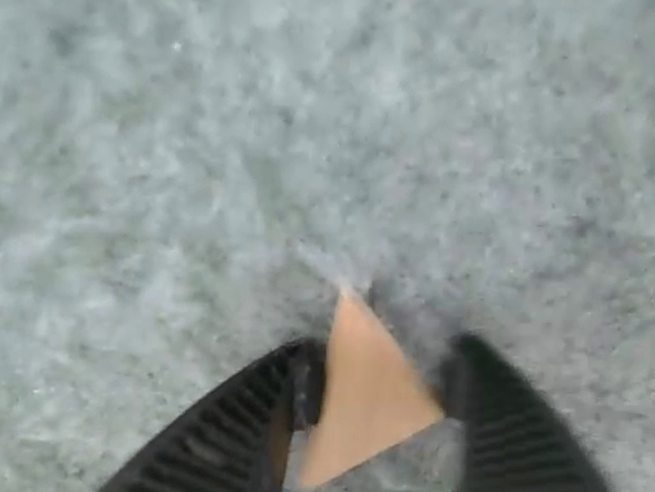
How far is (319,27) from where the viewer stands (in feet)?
0.305

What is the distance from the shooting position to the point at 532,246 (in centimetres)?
11.0

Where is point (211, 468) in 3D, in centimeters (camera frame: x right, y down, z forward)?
(-1.7, 3.3, 8.8)

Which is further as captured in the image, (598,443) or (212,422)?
(598,443)

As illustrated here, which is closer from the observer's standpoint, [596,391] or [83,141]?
[83,141]

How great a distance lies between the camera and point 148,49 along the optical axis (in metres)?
0.093

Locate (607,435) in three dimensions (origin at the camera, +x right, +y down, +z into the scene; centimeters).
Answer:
(6.6, 4.4, 13.2)

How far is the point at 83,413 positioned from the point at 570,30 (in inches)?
4.49

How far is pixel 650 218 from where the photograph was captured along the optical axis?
0.110m

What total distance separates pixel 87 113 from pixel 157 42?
0.053 ft

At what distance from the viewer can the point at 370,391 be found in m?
0.115

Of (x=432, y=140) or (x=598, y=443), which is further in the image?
(x=598, y=443)

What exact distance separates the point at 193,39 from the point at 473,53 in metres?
0.045

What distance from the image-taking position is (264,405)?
0.102 meters

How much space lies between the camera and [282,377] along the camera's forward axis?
10.9 centimetres

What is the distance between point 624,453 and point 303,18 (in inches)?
4.77

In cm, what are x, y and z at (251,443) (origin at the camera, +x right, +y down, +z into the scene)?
(-1.2, 3.1, 9.3)

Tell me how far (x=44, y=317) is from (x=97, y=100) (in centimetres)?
4.1

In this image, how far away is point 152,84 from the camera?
0.311 feet

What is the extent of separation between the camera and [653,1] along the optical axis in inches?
3.72

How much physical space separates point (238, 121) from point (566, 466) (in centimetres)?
7.5
